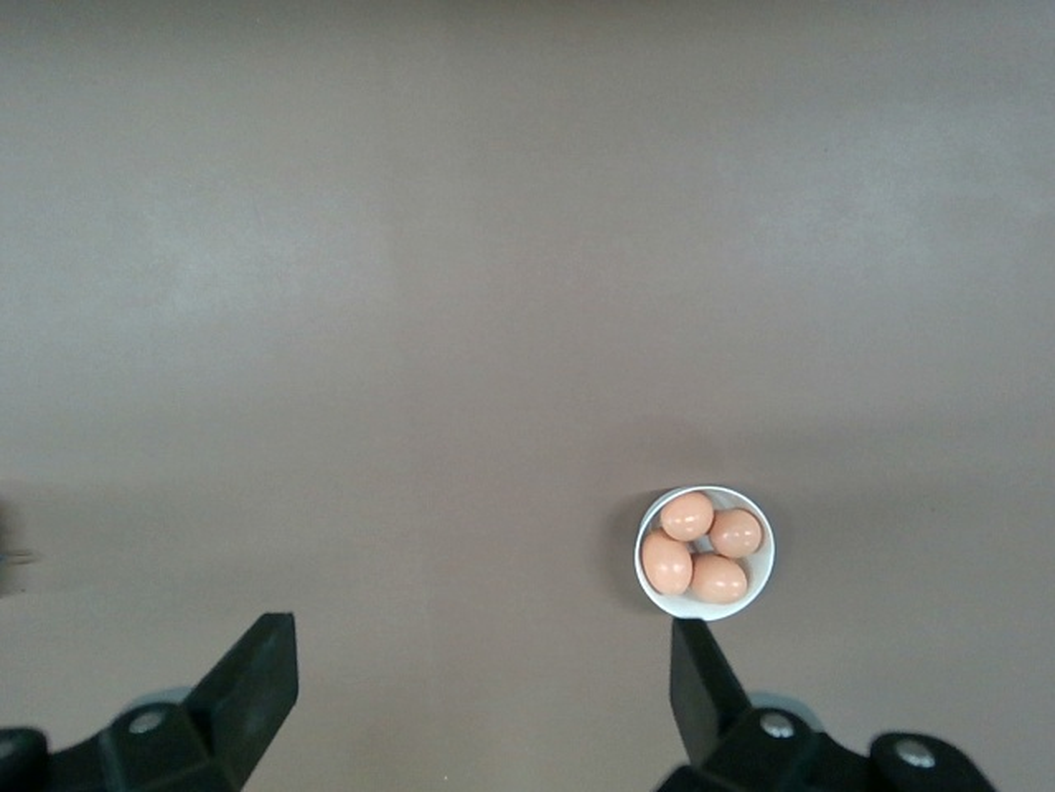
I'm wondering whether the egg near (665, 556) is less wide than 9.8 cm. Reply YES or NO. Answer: YES
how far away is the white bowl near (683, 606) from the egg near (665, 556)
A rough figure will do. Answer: about 5 cm
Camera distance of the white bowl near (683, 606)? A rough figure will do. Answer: about 55 cm
